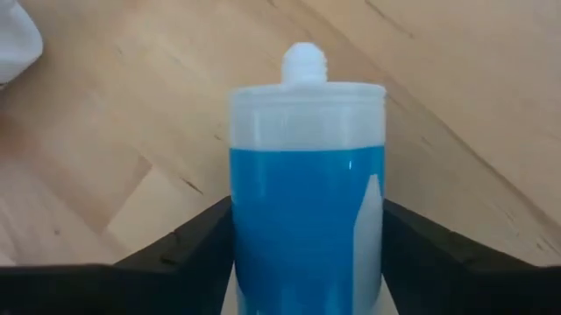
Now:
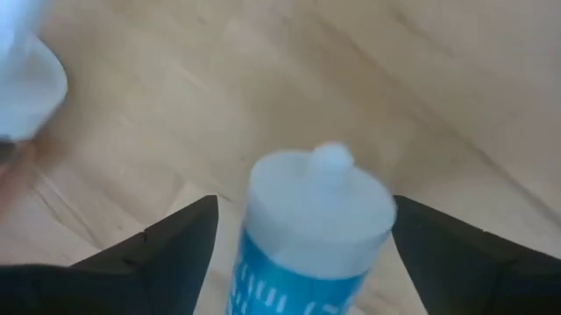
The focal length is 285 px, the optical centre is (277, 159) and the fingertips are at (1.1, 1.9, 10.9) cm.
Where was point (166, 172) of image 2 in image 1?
[128, 158]
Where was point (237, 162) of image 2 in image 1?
[210, 140]
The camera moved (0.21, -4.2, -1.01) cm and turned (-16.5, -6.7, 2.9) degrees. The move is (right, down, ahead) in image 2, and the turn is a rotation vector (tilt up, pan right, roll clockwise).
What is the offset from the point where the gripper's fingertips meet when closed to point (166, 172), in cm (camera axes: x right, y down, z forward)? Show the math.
In image 1: (128, 158)
Lens distortion: small
Without the rotation = (128, 158) rotated by (16.5, 6.7, -2.9) degrees = (162, 83)
Parallax in y = 83 - 172 = -89 px
Pixels from centre = 83 - 159 = -76 px
Depth = (focal length * move down - pixels from centre * move ahead) / parallax = (285 * (-4.2) - (-76) * (-1.01)) / (-89) = (-1197 - 76.76) / (-89) = -1273.76 / (-89) = 14.3 cm
Right of the camera = (x - centre x) * depth / focal length = (166 - 277) * 14.3 / 285 = -5.6 cm
Down from the camera = (y - centre y) * depth / focal length = (172 - 159) * 14.3 / 285 = 0.7 cm
From the fingertips = (right, down, depth) - fingertips = (-5.6, 0.7, 14.3) - (1.1, 1.9, 10.9) = (-6.7, -1.2, 3.4) cm
Would the fingertips close on that exact spot? no
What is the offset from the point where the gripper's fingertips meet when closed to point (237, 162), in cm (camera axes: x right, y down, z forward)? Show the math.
In image 1: (210, 140)
Lens distortion: small
Without the rotation = (210, 140) rotated by (16.5, 6.7, -2.9) degrees = (239, 58)
Parallax in y = 58 - 162 = -104 px
Pixels from centre = 58 - 159 = -101 px
Depth = (focal length * move down - pixels from centre * move ahead) / parallax = (285 * (-4.2) - (-101) * (-1.01)) / (-104) = (-1197 - 102.01) / (-104) = -1299.01 / (-104) = 12.5 cm
Right of the camera = (x - centre x) * depth / focal length = (237 - 277) * 12.5 / 285 = -1.8 cm
Down from the camera = (y - centre y) * depth / focal length = (162 - 159) * 12.5 / 285 = 0.1 cm
From the fingertips = (right, down, depth) - fingertips = (-1.8, 0.1, 12.5) - (1.1, 1.9, 10.9) = (-2.9, -1.8, 1.6) cm
Would the fingertips close on that exact spot? no
